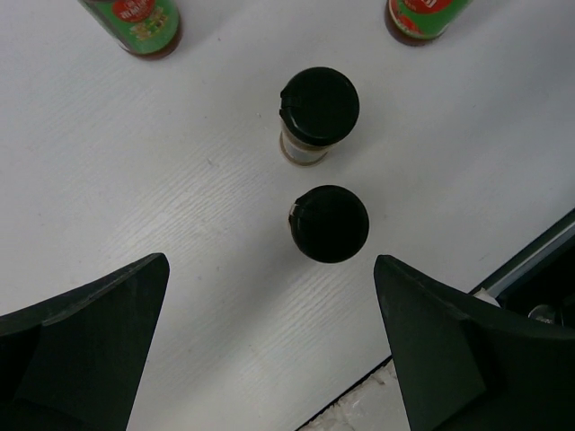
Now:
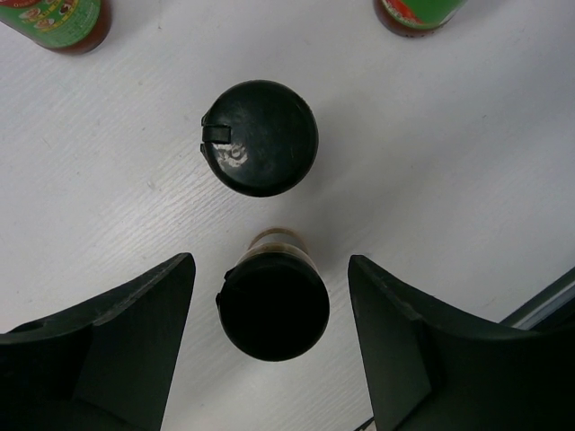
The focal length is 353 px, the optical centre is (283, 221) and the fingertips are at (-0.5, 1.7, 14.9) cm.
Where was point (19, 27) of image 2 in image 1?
[124, 37]
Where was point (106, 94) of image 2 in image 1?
[176, 91]
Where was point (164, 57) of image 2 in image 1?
[222, 62]
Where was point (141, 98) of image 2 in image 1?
[204, 93]
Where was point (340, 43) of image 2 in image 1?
[360, 51]
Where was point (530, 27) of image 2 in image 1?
[506, 37]
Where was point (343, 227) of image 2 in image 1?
[366, 194]
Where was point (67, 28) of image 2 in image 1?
[156, 38]
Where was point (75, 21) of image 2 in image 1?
[163, 33]
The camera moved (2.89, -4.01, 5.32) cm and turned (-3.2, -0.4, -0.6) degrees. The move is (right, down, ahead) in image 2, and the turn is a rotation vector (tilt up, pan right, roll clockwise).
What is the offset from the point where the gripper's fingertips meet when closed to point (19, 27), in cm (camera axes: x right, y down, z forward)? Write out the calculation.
In image 1: (124, 37)
Lens distortion: small
With the camera's turn undone = (124, 37) rotated by (3.2, 0.4, 0.6) degrees = (124, 10)
Shift in x = 124 - 19 = 105 px
Pixels from centre = 124 - 283 = -159 px
Depth = (focal length * move right - pixels from centre * move ahead) / shift = (353 * 2.89 - (-159) * 5.32) / 105 = (1020.17 - (-845.88)) / 105 = 1866.05 / 105 = 17.8 cm
Right of the camera ~ -13.5 cm
Down from the camera ~ -9.9 cm
From the fingertips = (right, down, depth) - fingertips = (-13.5, -9.9, 17.8) - (-0.5, 1.7, 14.9) = (-13.0, -11.6, 2.9) cm
Would closing now pinch that exact spot? no
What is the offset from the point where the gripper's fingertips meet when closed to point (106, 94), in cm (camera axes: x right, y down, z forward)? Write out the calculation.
In image 1: (176, 91)
Lens distortion: small
With the camera's turn undone = (176, 91) rotated by (3.2, 0.4, 0.6) degrees = (178, 67)
Shift in x = 178 - 106 = 72 px
Pixels from centre = 178 - 283 = -105 px
Depth = (focal length * move right - pixels from centre * move ahead) / shift = (353 * 2.89 - (-105) * 5.32) / 72 = (1020.17 - (-558.6)) / 72 = 1578.77 / 72 = 21.9 cm
Right of the camera ~ -11.2 cm
Down from the camera ~ -8.0 cm
From the fingertips = (right, down, depth) - fingertips = (-11.2, -8.0, 21.9) - (-0.5, 1.7, 14.9) = (-10.7, -9.7, 7.0) cm
Would closing now pinch that exact spot? no
